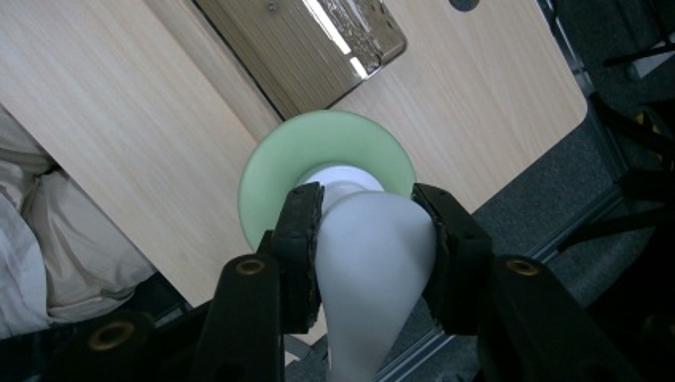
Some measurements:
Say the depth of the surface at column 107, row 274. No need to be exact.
about 0.44 metres
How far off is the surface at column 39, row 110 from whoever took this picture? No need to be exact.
about 0.37 metres
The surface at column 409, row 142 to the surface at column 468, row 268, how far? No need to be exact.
about 0.39 metres
